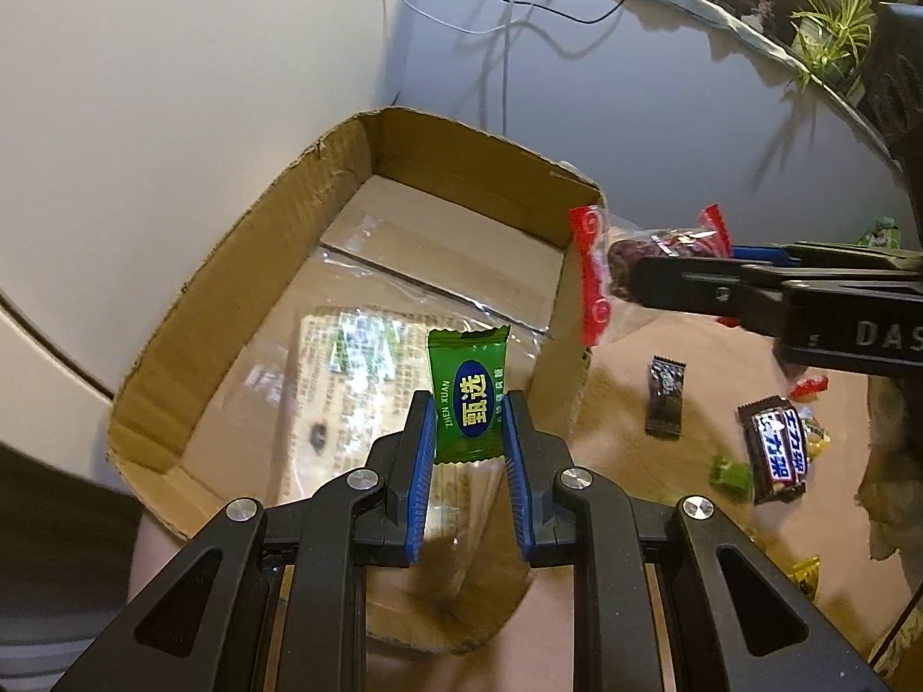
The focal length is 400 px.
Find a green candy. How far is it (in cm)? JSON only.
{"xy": [470, 404], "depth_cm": 11.4}
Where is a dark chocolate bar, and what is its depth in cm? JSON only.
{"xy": [774, 450], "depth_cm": 20.5}
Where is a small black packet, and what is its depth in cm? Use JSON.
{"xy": [666, 398], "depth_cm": 22.4}
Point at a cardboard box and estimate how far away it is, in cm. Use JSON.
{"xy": [229, 284], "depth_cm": 16.9}
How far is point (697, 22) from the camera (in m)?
0.43
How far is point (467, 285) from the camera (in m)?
0.24
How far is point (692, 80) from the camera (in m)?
0.52
